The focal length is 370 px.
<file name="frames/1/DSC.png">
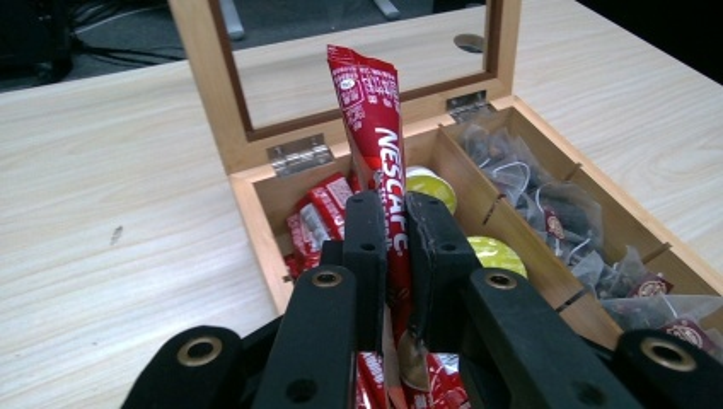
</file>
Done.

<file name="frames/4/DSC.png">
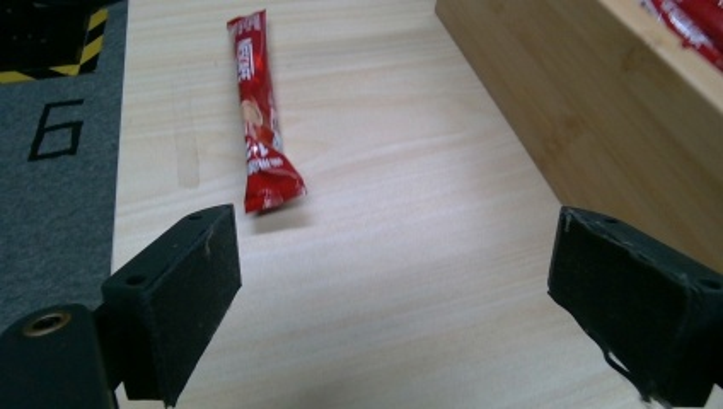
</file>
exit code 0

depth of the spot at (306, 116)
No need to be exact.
~19 centimetres
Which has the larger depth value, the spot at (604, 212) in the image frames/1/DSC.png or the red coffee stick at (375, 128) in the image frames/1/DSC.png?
the spot at (604, 212) in the image frames/1/DSC.png
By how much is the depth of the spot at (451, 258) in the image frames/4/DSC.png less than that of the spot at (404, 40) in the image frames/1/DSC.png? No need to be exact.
32 centimetres
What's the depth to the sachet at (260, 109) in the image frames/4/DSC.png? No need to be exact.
~17 centimetres
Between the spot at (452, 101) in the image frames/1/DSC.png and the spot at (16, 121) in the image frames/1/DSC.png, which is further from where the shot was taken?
the spot at (16, 121) in the image frames/1/DSC.png
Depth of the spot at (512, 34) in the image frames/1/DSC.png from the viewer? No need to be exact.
~27 centimetres
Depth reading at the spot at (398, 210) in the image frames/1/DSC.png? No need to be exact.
~10 centimetres
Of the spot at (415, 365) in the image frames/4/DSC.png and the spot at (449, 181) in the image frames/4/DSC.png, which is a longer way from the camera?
the spot at (449, 181) in the image frames/4/DSC.png
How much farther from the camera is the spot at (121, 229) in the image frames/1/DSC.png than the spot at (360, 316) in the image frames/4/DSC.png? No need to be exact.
14 centimetres
